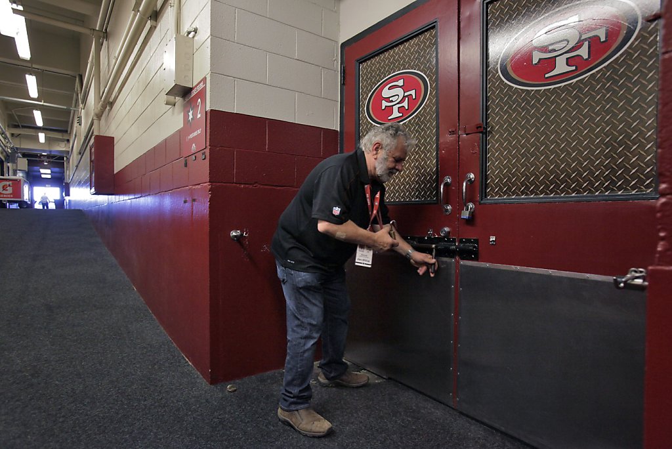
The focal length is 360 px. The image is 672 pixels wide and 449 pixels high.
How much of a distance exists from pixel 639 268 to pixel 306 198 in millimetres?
1302

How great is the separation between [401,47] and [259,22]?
85 cm

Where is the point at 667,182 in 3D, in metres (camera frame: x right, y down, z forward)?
(0.62, -0.08, 0.68)

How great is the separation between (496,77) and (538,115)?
0.89 ft

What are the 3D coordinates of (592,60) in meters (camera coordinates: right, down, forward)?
(0.95, -0.61, 1.34)

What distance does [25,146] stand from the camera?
49.8ft

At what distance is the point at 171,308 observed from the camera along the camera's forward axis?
2555 millimetres

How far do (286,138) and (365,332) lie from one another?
131cm

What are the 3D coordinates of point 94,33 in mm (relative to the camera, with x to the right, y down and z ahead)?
(-3545, -2795, 5305)

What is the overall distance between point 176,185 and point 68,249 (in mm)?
3383

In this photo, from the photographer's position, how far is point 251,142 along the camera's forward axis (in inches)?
83.7

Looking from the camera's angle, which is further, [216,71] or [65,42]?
[65,42]

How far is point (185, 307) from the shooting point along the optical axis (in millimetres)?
2312

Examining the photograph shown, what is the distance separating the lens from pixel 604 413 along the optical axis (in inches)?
51.1

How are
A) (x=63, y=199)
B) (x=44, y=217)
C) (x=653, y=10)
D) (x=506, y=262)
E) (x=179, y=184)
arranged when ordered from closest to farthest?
1. (x=653, y=10)
2. (x=506, y=262)
3. (x=179, y=184)
4. (x=44, y=217)
5. (x=63, y=199)

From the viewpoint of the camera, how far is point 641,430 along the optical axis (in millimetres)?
1215

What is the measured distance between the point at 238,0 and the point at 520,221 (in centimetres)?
191

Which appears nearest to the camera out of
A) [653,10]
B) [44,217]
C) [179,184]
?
[653,10]

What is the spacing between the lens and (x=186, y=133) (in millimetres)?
2262

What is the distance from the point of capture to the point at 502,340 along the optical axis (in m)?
1.57

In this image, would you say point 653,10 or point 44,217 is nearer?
point 653,10

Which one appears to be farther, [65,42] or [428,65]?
[65,42]

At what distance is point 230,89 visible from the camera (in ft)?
6.73
